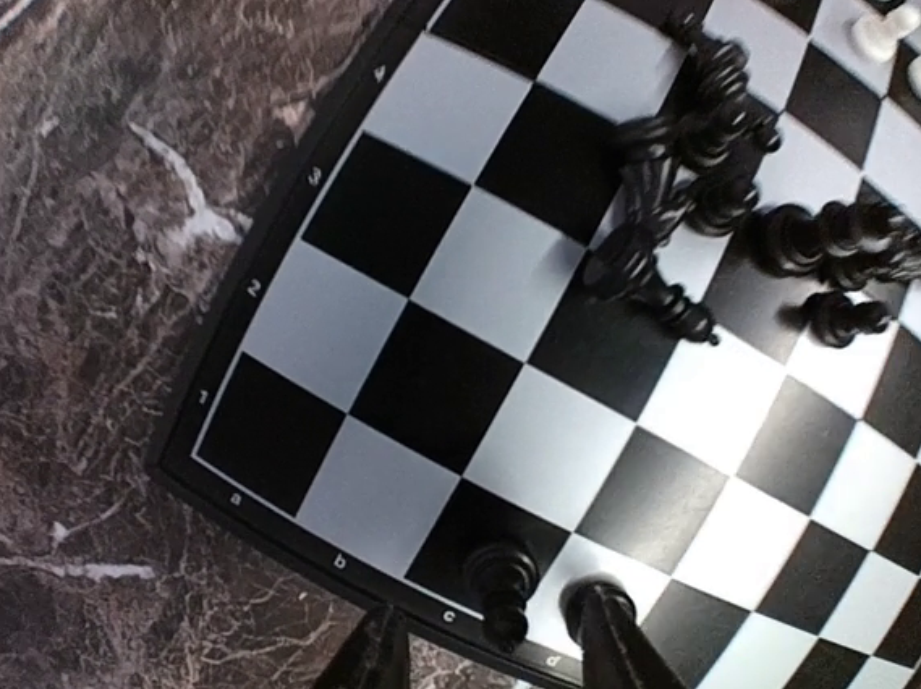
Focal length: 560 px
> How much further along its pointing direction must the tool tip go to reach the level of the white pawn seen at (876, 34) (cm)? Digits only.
8.9
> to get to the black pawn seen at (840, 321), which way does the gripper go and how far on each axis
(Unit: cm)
9.0 right, 3.9 up, 5.2 forward
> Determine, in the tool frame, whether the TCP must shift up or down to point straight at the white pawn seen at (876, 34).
up
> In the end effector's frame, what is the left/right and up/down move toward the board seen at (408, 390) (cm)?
2.1 left, 2.1 up
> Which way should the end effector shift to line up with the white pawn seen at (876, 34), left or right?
right
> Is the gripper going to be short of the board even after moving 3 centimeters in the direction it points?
Yes.
